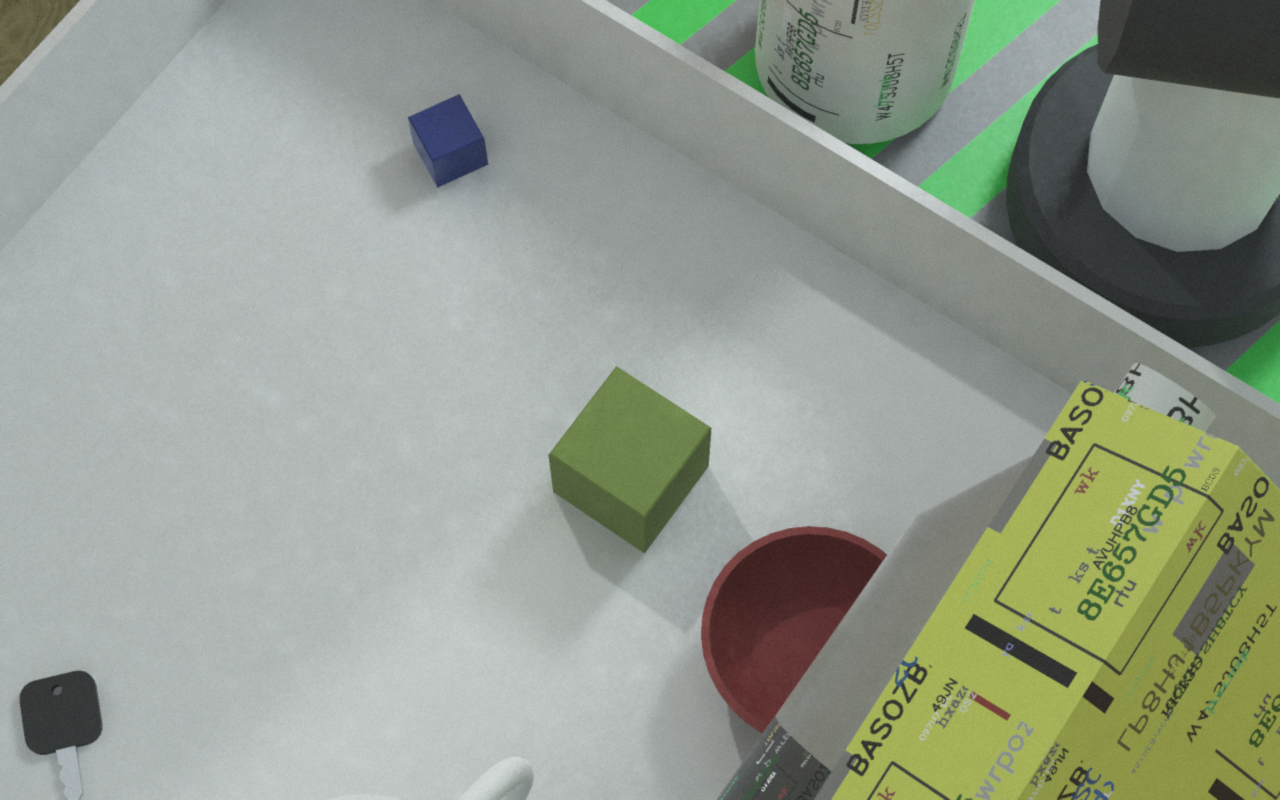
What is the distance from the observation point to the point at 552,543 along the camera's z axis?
2.581 feet

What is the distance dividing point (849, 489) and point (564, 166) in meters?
0.177

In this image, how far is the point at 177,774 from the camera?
755 millimetres

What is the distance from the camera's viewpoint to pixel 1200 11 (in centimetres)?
63.8

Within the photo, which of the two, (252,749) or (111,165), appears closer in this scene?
(252,749)

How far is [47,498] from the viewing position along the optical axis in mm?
794

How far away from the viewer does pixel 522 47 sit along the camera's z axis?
0.857 meters

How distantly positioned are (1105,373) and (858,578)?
0.120 meters

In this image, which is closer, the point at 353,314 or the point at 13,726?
the point at 13,726

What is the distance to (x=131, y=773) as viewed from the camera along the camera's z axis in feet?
2.477

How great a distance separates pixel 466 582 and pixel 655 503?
0.084m

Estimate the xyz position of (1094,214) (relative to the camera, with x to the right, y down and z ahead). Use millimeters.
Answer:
(174, -71, 801)

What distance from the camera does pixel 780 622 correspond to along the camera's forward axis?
0.771 m

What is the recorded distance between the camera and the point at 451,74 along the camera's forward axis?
862 mm

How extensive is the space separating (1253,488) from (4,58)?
0.688m

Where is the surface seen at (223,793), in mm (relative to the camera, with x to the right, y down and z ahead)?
(-150, 141, 752)
